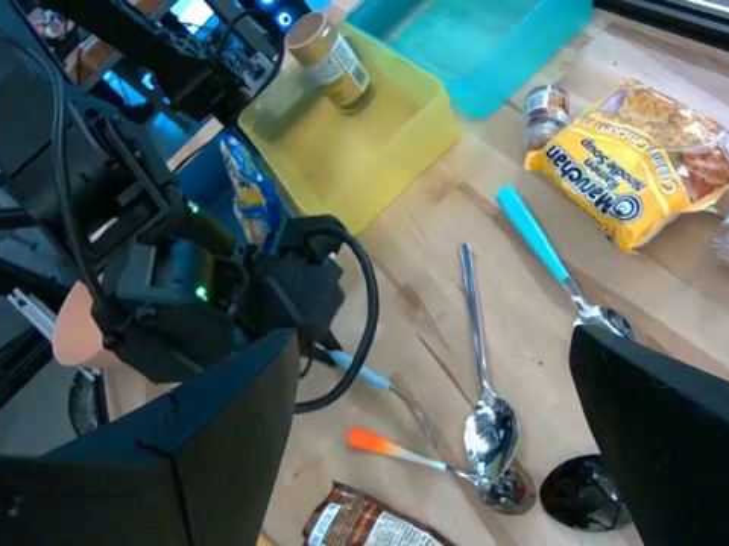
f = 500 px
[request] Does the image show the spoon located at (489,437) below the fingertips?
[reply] Yes.
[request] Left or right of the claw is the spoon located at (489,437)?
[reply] From what I can see, right.
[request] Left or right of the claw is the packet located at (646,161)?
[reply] From what I can see, right.
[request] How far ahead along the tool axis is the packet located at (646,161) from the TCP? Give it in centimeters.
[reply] 27.2 cm forward.
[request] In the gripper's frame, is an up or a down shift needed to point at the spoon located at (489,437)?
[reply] The gripper should go down.
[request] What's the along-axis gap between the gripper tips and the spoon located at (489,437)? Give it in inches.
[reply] Roughly 7.5 in.
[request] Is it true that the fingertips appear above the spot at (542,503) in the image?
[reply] Yes.
